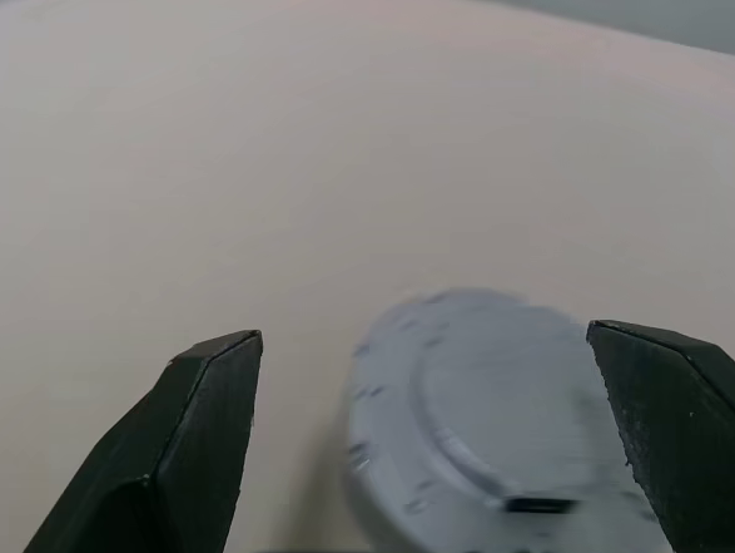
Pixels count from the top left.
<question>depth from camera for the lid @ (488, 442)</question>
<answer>9.7 cm</answer>
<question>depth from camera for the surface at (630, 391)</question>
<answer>8.8 cm</answer>
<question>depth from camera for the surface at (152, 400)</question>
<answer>7.0 cm</answer>
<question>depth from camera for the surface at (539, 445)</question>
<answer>9.7 cm</answer>
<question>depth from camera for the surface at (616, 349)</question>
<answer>9.3 cm</answer>
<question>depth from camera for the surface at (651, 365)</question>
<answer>8.2 cm</answer>
